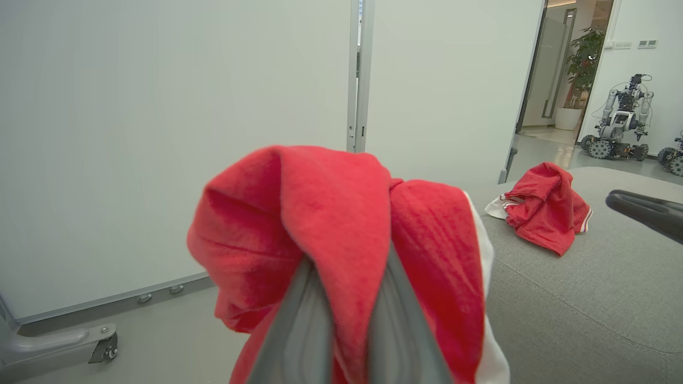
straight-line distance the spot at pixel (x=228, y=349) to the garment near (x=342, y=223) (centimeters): 76
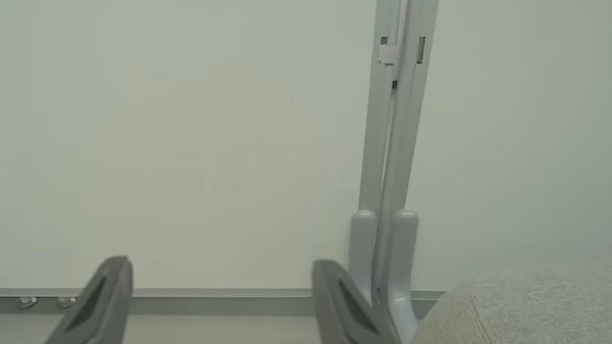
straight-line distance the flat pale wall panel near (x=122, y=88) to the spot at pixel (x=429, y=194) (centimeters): 51
